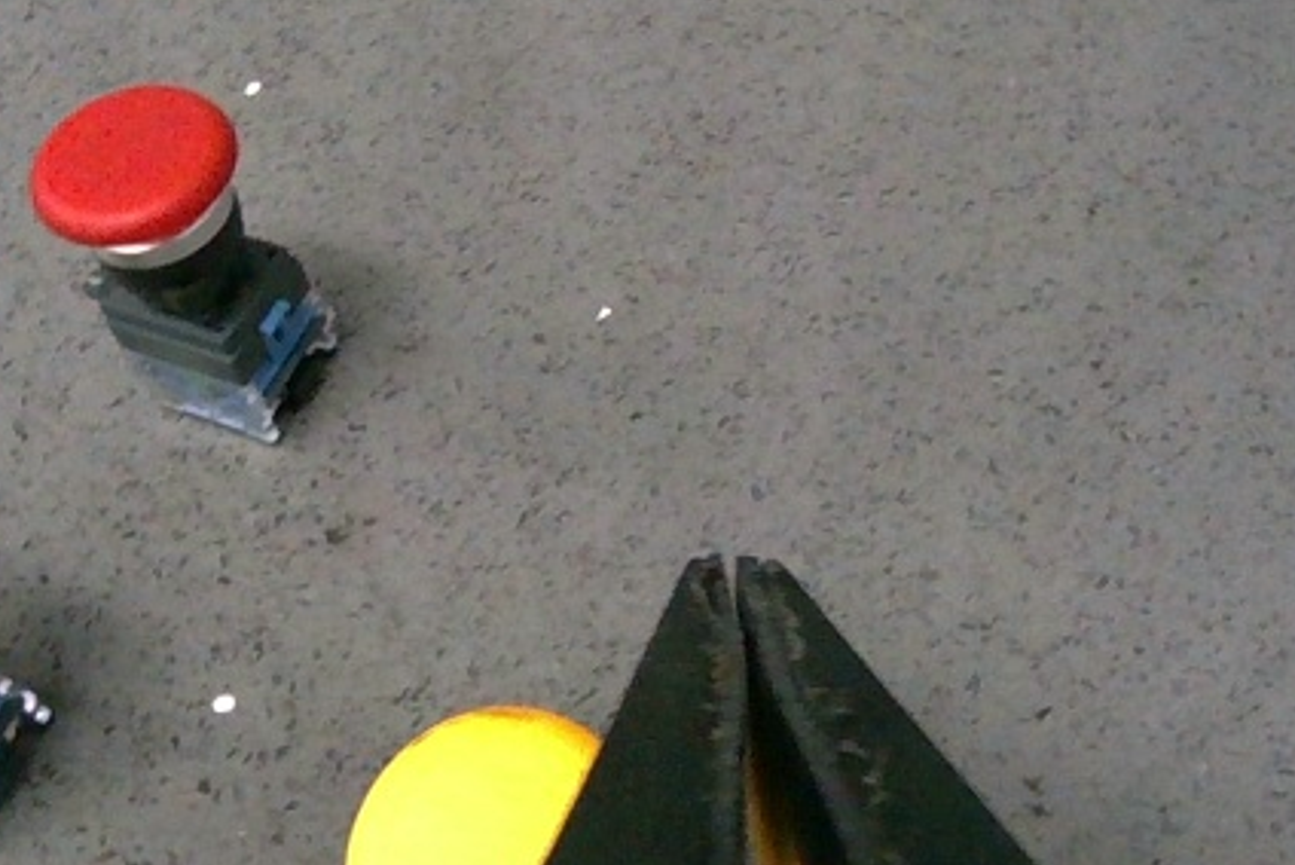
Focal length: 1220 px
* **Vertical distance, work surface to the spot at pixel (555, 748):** 77 mm
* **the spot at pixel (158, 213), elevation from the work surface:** 76 mm
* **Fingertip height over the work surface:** 143 mm
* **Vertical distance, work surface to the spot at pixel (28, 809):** 0 mm
